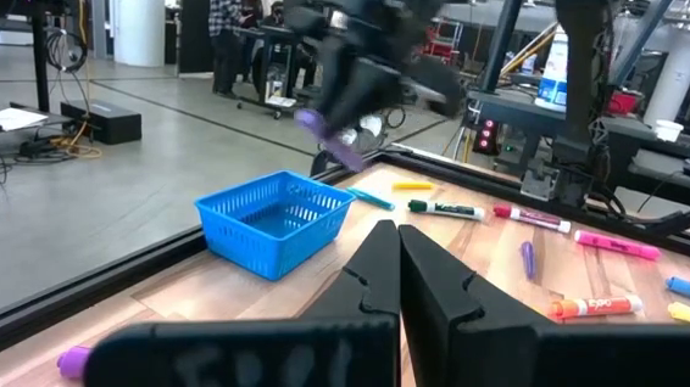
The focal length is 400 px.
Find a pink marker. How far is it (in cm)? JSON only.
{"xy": [588, 239], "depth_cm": 47.0}
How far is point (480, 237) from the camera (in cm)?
43.9
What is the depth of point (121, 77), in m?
3.32
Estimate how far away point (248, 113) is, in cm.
299.6
